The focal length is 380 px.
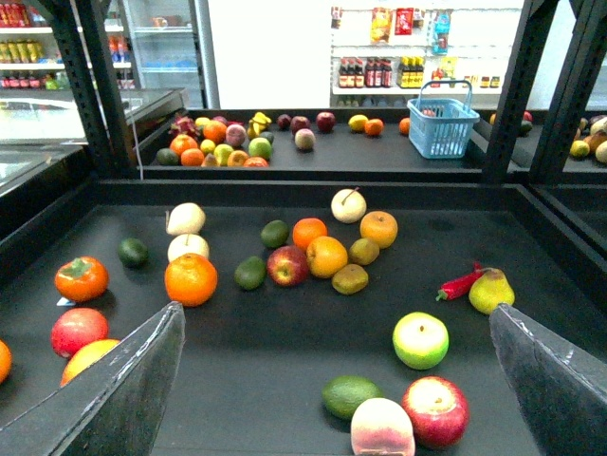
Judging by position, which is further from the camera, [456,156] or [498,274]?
[456,156]

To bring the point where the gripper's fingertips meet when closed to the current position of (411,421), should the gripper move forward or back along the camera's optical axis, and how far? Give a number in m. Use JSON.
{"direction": "forward", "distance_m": 0.360}

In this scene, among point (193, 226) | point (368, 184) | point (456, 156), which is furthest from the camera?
point (456, 156)

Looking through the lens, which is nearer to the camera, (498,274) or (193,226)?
(498,274)

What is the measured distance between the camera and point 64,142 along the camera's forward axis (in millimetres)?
1055

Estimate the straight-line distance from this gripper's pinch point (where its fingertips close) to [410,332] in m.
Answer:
0.514

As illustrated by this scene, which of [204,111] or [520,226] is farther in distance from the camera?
[204,111]

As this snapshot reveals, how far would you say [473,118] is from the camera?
129.9 centimetres

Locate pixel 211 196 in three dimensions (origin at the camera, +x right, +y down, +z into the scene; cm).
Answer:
(-25.4, -9.9, 104.0)

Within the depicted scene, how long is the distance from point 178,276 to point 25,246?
15.52 inches

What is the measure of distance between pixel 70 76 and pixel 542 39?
1.111 metres

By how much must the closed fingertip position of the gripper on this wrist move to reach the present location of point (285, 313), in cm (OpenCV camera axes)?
(-4.0, 12.7, 59.1)

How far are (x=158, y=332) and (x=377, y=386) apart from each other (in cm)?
53.7

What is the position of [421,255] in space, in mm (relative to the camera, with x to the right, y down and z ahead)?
(266, 51, 850)

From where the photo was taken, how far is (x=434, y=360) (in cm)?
55.9

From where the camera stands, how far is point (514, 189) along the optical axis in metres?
0.993

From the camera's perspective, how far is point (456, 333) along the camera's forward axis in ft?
2.113

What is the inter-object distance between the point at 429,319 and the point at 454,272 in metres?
0.247

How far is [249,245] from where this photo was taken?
883mm

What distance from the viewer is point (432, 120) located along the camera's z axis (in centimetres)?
130.2

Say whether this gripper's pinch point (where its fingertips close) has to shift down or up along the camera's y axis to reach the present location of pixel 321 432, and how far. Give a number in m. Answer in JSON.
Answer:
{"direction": "down", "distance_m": 0.245}

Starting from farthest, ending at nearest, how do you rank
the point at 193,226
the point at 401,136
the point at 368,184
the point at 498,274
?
1. the point at 401,136
2. the point at 368,184
3. the point at 193,226
4. the point at 498,274

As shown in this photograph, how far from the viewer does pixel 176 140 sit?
1.330 metres

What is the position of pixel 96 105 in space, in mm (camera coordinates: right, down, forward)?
(-534, -326, 966)

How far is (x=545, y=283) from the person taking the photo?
75.9cm

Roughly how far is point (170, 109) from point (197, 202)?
0.807m

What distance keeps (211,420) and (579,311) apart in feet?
2.201
